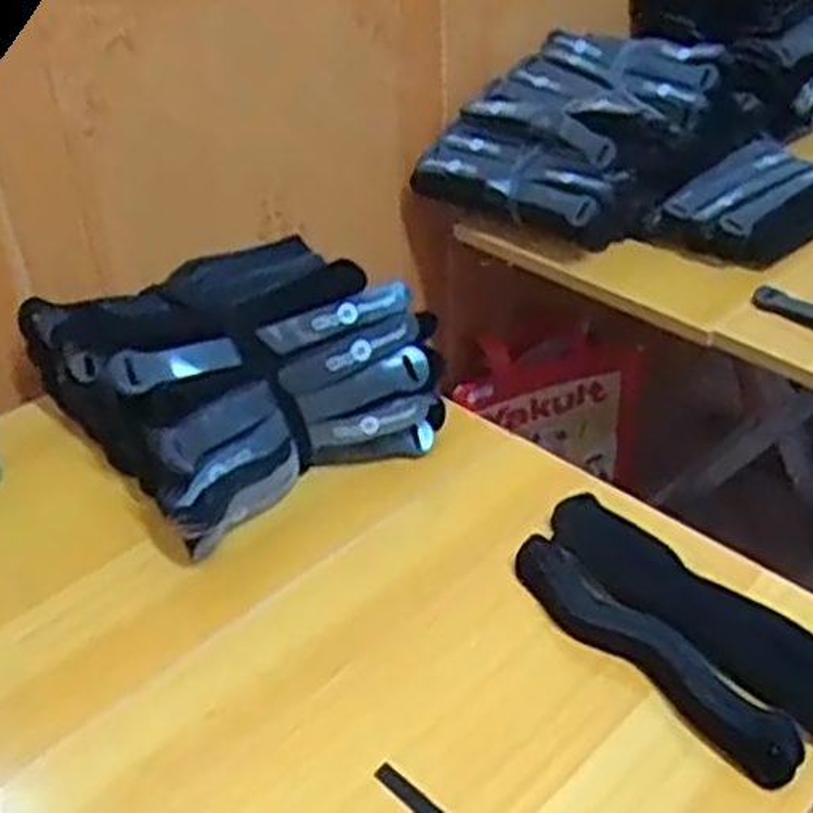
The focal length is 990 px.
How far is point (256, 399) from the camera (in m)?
0.632
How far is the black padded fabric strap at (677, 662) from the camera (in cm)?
53.5
